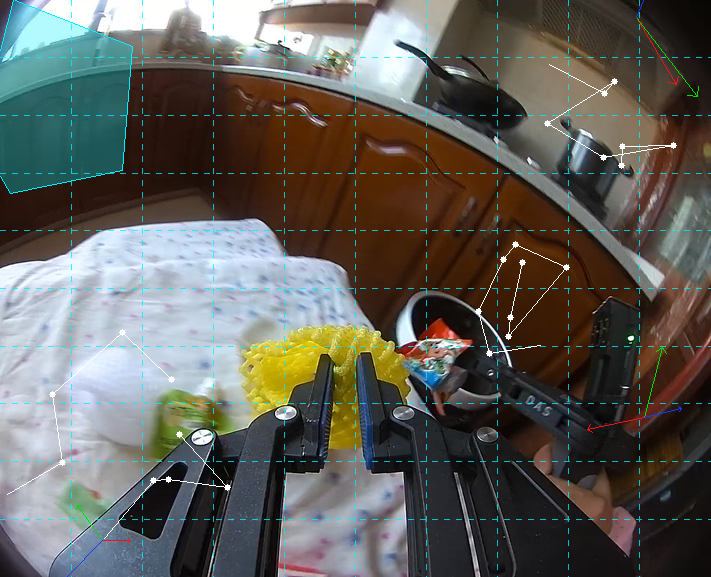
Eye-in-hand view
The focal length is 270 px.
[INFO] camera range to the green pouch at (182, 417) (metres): 0.173
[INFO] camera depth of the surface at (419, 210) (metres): 0.647
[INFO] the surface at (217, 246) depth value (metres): 0.464
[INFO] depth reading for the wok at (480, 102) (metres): 0.585
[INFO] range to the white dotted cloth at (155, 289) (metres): 0.275
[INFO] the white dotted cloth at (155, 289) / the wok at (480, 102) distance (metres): 0.892
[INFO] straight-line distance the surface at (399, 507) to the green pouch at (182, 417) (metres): 0.204
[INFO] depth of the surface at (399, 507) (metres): 0.190
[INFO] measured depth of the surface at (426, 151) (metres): 0.578
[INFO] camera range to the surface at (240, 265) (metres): 0.358
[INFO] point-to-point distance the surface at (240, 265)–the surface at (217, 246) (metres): 0.147
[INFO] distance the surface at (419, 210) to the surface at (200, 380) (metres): 0.606
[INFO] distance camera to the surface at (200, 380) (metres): 0.226
